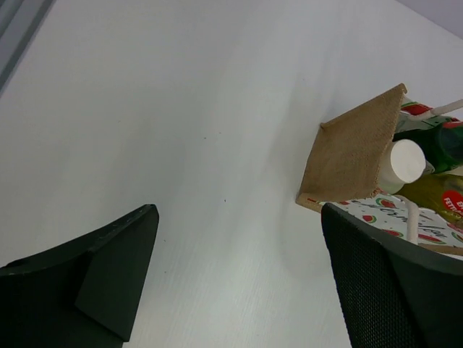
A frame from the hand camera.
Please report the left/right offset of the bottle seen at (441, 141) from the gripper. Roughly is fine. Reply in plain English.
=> 9 inches right, roughly.
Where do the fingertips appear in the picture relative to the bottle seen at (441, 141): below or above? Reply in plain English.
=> In the picture, the fingertips are below the bottle seen at (441, 141).
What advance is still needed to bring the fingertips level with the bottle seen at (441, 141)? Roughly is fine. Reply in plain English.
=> 6 inches from the fingertips.
